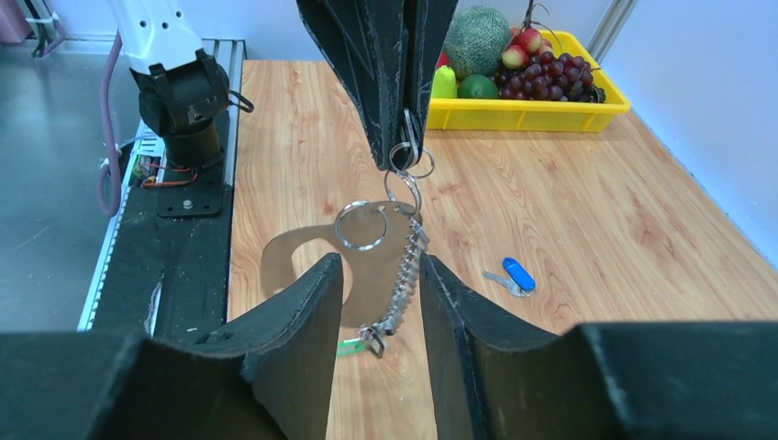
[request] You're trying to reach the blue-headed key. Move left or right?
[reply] Right
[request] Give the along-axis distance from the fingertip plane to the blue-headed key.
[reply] About 16.4 cm
